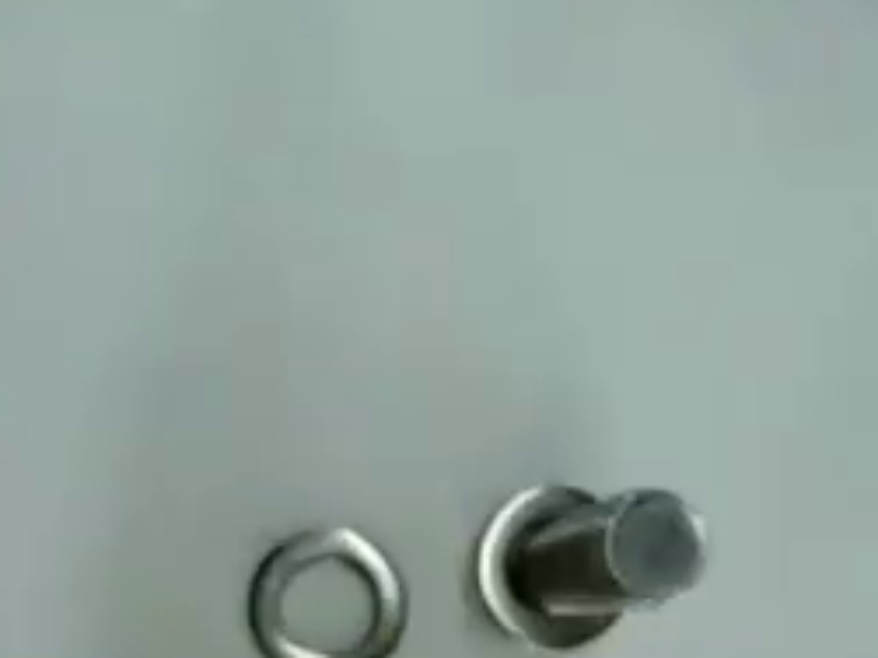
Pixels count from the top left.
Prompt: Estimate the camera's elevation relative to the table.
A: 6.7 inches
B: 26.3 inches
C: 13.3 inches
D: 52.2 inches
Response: A

